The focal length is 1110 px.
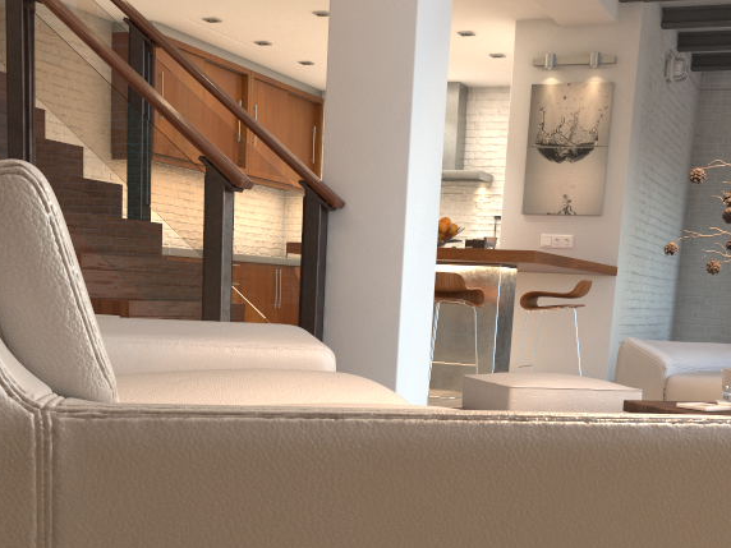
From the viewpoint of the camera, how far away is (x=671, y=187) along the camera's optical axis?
11.2m

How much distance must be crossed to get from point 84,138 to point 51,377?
3947 millimetres

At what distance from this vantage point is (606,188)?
9251 millimetres

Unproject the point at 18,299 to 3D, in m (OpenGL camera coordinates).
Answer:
(-0.36, -0.03, -1.19)

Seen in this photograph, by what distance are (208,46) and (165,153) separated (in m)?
6.51

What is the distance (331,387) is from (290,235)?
3.26 metres

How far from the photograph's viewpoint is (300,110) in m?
13.0

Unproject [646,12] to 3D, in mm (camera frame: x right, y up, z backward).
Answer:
(2176, 1973, -9346)

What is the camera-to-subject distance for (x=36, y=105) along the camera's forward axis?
5.10 metres

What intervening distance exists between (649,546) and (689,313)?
11505mm

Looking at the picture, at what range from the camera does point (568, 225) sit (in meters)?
9.36

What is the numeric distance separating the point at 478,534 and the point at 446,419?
4.6 inches

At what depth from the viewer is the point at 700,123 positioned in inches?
482

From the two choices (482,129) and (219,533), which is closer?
(219,533)

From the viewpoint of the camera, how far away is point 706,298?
39.8ft

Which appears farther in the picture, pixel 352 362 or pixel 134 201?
pixel 352 362

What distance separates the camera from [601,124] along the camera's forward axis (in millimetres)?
9271

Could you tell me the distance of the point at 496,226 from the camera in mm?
12450

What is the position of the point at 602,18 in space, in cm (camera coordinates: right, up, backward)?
(180, 188, -912)

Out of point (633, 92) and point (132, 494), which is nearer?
point (132, 494)

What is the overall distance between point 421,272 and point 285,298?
0.68m

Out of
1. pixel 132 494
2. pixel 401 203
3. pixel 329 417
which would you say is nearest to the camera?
pixel 132 494

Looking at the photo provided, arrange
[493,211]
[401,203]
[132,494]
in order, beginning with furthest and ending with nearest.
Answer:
[493,211] → [401,203] → [132,494]
